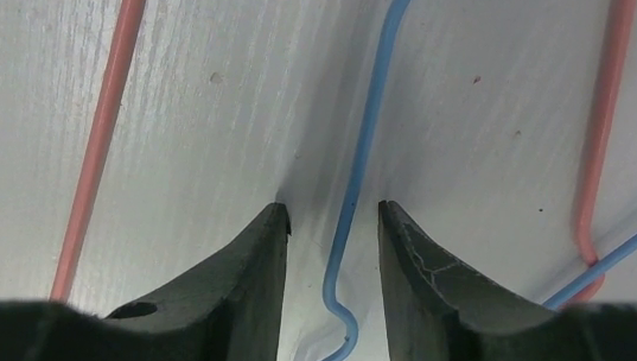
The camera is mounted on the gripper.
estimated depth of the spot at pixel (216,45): 13.2 cm
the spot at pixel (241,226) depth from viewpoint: 15.6 cm
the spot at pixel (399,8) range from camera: 12.8 cm
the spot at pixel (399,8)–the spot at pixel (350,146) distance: 4.0 cm
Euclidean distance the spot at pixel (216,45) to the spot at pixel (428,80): 5.7 cm
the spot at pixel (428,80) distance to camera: 13.7 cm
